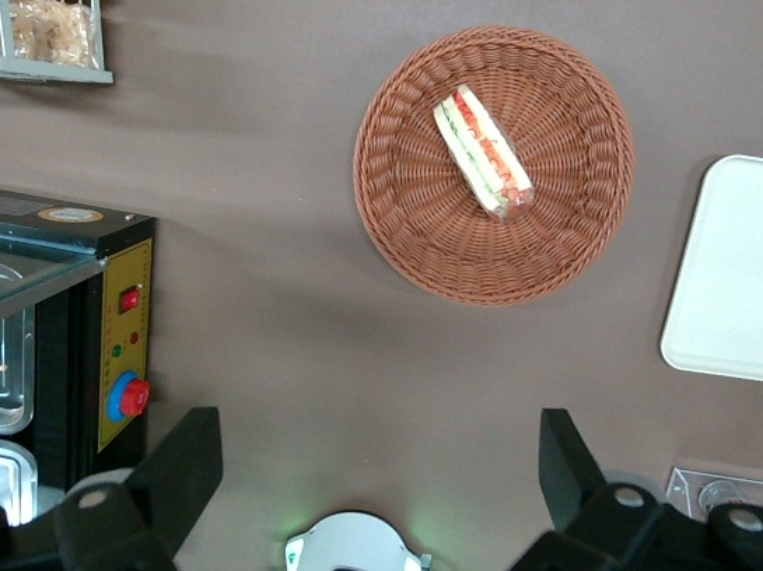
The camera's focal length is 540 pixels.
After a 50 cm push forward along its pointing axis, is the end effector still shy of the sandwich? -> no
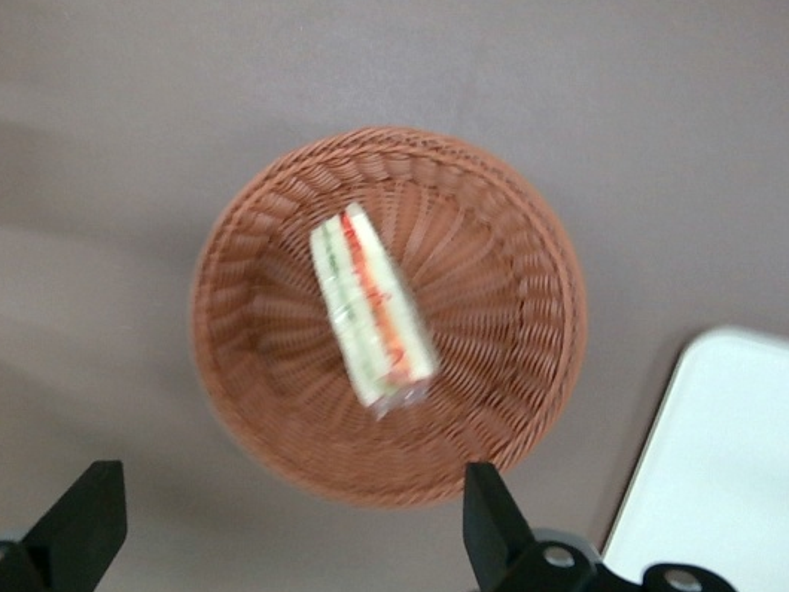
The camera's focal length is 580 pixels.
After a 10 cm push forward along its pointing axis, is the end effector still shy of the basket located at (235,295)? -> yes
